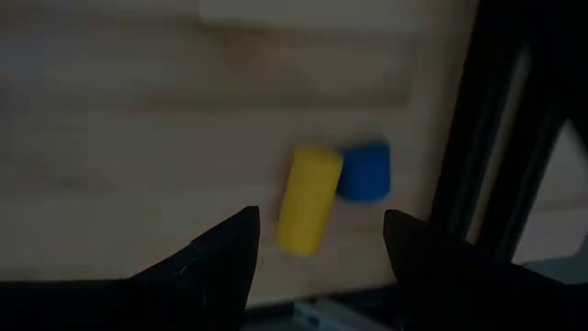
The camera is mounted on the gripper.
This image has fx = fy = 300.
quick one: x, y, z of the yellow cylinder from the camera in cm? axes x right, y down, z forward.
1.2, -0.1, 17.2
